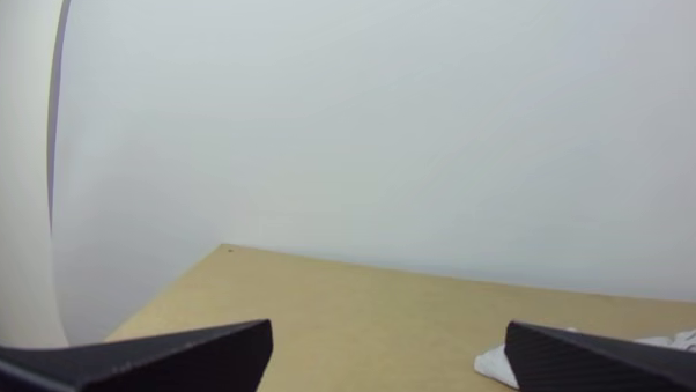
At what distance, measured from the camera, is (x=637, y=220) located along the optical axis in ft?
1.753

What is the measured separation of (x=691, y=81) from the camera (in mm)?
480

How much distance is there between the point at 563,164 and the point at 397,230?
271 millimetres

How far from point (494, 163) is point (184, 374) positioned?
0.544 m

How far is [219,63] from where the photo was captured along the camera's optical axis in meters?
0.559

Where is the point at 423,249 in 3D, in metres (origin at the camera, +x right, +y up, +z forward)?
(0.111, -0.078, 0.576)

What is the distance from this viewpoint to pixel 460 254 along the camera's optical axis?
57.2 centimetres

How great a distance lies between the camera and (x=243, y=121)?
56.9cm

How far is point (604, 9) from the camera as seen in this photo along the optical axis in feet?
1.589

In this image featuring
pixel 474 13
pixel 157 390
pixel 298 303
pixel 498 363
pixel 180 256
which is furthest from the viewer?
pixel 180 256

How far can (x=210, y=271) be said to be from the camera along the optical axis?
495 millimetres

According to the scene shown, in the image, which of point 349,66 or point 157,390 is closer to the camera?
point 157,390

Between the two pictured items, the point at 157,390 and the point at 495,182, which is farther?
the point at 495,182

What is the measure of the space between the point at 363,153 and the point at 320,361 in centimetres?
31.0

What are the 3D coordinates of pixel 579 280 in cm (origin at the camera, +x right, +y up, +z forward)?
(37.4, -13.3, 56.1)

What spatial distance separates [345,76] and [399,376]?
1.303 ft

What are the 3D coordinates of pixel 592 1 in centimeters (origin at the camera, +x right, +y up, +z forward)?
(36.8, 31.6, 48.5)

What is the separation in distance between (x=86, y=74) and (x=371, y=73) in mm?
511

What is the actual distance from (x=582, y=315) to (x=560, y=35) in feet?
1.349

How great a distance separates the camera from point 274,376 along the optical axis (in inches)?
12.03

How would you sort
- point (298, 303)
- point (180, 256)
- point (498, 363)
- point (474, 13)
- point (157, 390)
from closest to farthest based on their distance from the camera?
point (157, 390)
point (498, 363)
point (298, 303)
point (474, 13)
point (180, 256)

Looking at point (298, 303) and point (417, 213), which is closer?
point (298, 303)

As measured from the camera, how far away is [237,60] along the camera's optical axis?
1.824 ft
